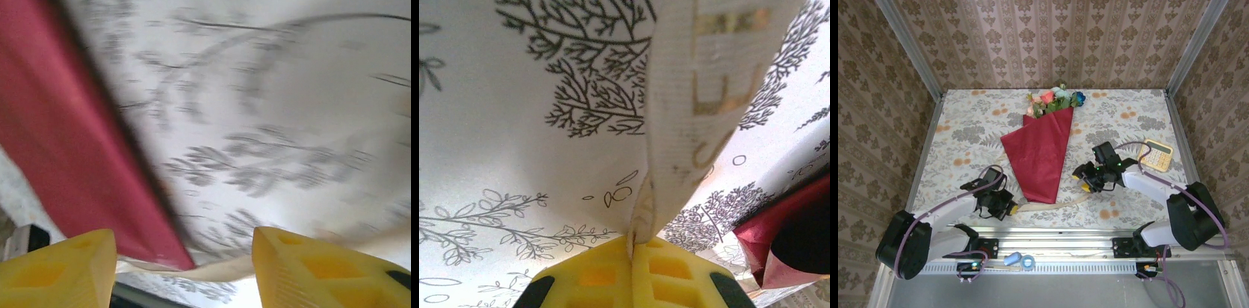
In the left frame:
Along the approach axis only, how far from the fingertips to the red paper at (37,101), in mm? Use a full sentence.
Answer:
Counting only the direction the gripper points, the red paper at (37,101) is ahead of the jaw tips by 108 mm.
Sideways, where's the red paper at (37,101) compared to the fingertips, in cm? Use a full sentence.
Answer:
For the fingers to line up with the red paper at (37,101), the hand should shift 9.3 cm to the left.
